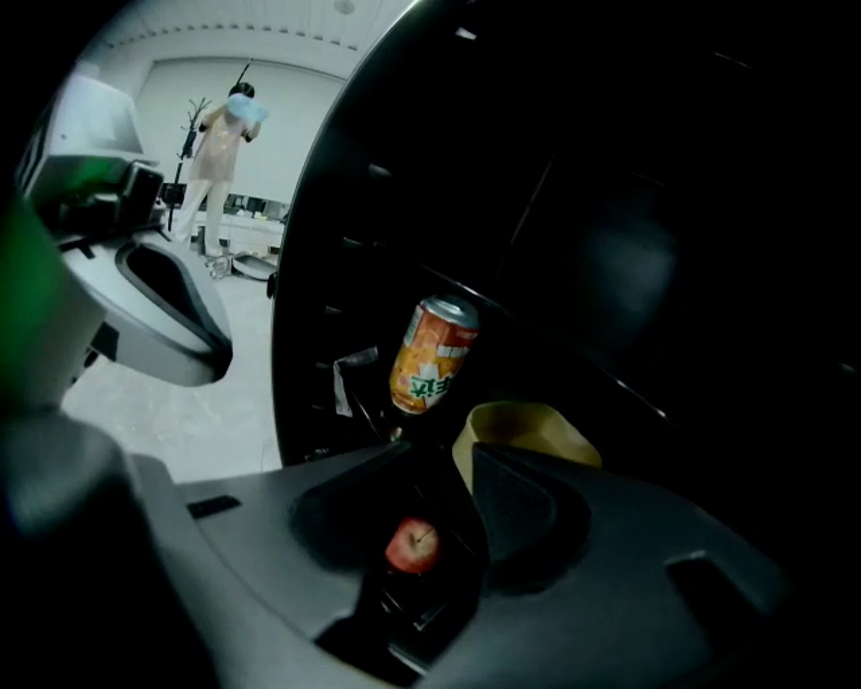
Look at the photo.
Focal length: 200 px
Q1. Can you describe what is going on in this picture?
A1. A dark gripper reaches into a black space holding an orange drink can, a red apple and a yellowish container. On the left, part of a grey and white machine is visible in a bright room. A person in a light top and pale trousers stands near a coat rack in the background.

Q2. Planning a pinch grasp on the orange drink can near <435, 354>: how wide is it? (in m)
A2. 0.06 m.

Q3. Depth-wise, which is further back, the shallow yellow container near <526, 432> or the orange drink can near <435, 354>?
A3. The shallow yellow container.

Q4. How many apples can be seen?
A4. One

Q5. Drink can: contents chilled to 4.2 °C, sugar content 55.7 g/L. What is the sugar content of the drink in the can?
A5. 55.7 g/L

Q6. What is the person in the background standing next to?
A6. A dark coat rack

